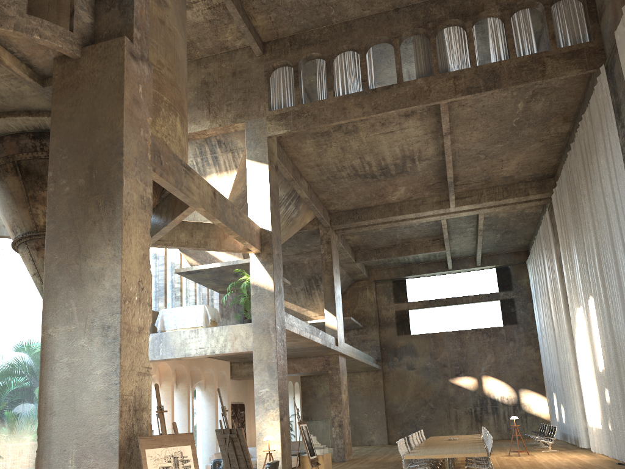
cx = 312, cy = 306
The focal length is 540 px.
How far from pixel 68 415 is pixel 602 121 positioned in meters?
12.4

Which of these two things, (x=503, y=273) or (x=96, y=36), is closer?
(x=96, y=36)

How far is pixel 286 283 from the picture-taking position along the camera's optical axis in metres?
18.4

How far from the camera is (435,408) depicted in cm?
2763

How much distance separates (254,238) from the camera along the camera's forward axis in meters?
12.9

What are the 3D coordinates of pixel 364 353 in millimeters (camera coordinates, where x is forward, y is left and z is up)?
(25272, -2430, -2205)

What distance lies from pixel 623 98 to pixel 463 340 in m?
17.9

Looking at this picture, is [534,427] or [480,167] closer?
[480,167]

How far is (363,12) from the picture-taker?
13.6 metres

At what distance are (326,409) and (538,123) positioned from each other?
18294 millimetres

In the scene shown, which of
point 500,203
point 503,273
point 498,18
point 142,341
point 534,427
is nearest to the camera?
point 142,341

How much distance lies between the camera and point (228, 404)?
19.8 m

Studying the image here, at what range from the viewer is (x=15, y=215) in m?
9.01

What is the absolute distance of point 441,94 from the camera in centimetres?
1274

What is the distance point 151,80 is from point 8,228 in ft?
13.3

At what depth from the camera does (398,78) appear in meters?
13.1

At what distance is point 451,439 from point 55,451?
38.0 feet

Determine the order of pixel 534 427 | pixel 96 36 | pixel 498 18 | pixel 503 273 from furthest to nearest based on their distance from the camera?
pixel 503 273 → pixel 534 427 → pixel 498 18 → pixel 96 36

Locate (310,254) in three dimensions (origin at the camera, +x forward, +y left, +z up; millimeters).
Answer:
(24227, 69, 2380)

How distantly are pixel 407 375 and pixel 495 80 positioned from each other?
18.2 meters

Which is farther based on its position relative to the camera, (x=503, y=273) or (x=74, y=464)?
(x=503, y=273)

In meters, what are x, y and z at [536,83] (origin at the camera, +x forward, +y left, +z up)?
(12.24, -5.11, 5.10)

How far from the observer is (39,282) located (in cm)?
929
